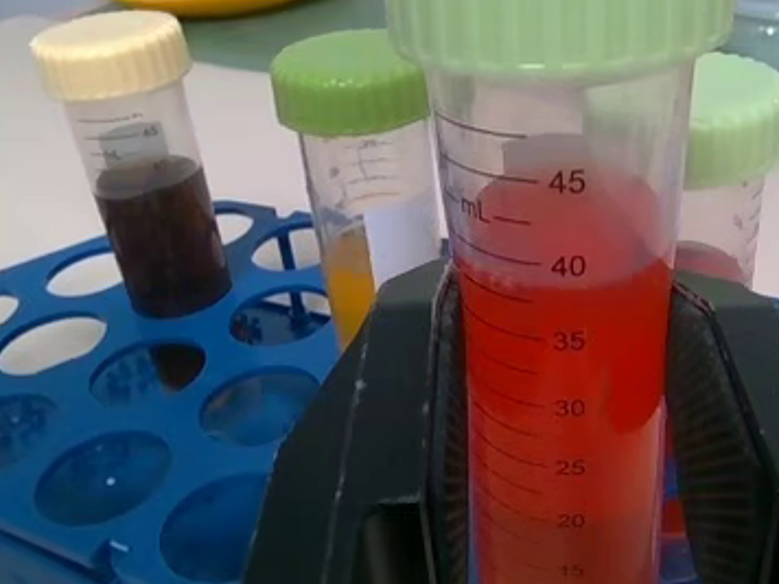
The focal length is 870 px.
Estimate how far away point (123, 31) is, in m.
0.20
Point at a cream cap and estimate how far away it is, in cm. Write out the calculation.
Position in the image: (125, 51)
Edges: (39, 67), (185, 42)
Apparent size = sqrt((185 - 39)^2 + (67 - 42)^2) = 148 px
Physical size: about 3.2 cm
Distance from the camera = focal length * physical size / apparent size = 870 * 3.2 / 148 = 18.8 cm
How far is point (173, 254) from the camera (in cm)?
21.9
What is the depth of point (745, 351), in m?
0.08
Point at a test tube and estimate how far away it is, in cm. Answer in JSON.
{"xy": [552, 5], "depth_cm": 6.9}
